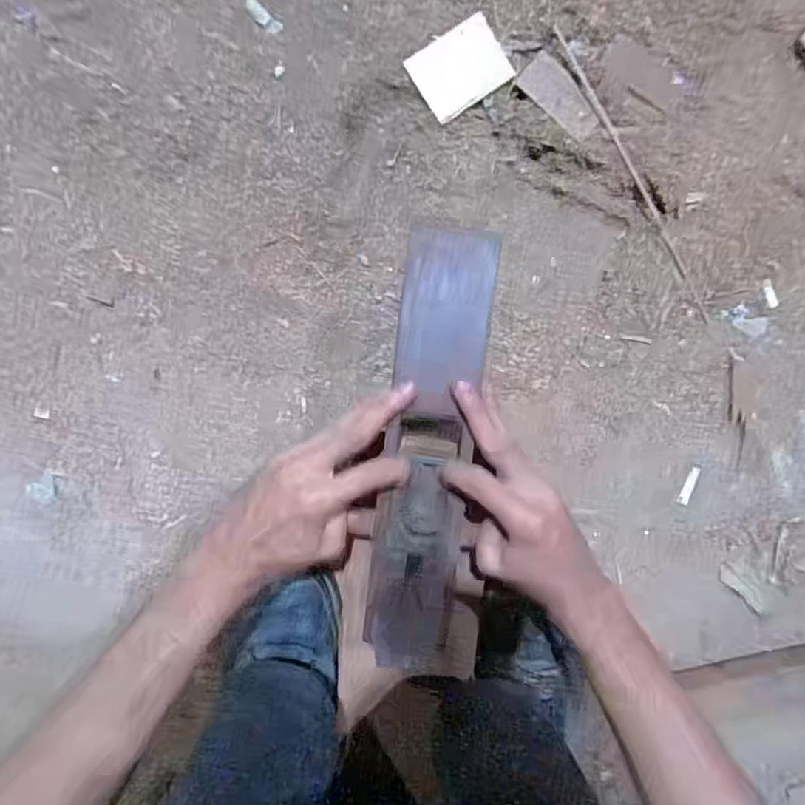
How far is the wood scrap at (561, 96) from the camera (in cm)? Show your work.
Edges: (527, 64), (597, 131)
Physical size ≈ 8.1 cm
Apparent size = √((597 - 527)² + (131 - 64)²) = 97 px
Focal length ≈ 550 px
Distance = focal length · physical size / apparent size = 550 · 8.1 / 97 = 45.9 cm
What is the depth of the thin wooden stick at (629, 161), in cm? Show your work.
Edges: (554, 24), (707, 320)
Physical size ≈ 28.9 cm
Apparent size = √((707 - 554)² + (320 - 24)²) = 333 px
Distance = focal length · physical size / apparent size = 550 · 28.9 / 333 = 47.7 cm
